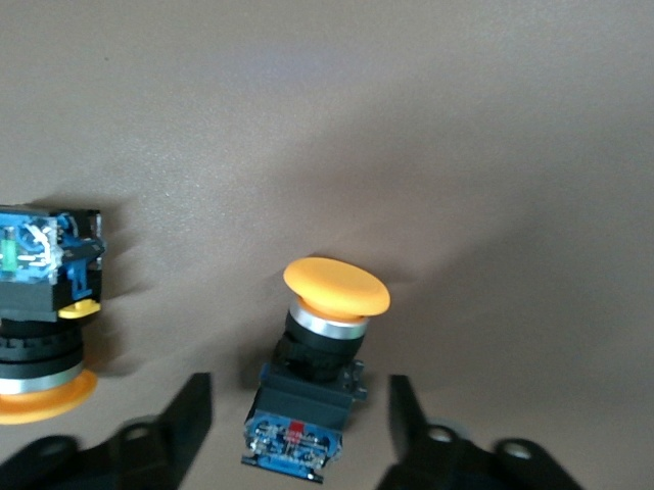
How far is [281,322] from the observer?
16.6 centimetres

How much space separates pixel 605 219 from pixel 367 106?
104mm

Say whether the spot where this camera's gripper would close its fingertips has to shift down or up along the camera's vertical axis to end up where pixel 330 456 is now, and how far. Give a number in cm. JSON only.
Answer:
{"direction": "down", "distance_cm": 1.9}

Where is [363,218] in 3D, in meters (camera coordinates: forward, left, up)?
(0.157, -0.013, 0.011)

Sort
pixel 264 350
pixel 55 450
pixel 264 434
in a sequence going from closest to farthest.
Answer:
pixel 55 450 < pixel 264 434 < pixel 264 350

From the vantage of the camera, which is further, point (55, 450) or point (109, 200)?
point (109, 200)

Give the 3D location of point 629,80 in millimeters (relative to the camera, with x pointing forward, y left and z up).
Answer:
(146, -112, 62)

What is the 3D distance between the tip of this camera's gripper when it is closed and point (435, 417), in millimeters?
60

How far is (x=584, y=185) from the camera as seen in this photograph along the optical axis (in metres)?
0.15

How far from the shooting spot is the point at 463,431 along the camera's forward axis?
0.570 ft

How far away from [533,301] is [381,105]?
0.330 feet

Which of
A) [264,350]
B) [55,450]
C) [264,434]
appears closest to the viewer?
[55,450]

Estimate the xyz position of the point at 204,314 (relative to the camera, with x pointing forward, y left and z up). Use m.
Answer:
(0.166, 0.052, -0.029)

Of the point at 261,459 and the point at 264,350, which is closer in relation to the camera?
the point at 261,459

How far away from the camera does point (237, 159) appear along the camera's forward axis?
6.06 inches

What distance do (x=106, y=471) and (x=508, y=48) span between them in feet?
0.61

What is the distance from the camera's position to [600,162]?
0.15m

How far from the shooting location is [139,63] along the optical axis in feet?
0.48

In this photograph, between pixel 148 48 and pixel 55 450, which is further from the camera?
pixel 148 48

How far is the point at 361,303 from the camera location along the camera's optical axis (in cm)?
13.3

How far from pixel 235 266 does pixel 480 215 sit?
0.10m

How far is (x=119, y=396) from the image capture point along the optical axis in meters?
0.17

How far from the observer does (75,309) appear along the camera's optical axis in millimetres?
140

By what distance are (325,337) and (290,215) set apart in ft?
0.17

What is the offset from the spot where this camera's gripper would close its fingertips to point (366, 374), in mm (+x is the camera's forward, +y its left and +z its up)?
(6, -27, 5)

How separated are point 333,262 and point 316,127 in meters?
0.05

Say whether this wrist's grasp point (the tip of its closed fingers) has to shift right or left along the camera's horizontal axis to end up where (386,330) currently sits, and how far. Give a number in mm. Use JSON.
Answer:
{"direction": "right", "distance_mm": 35}
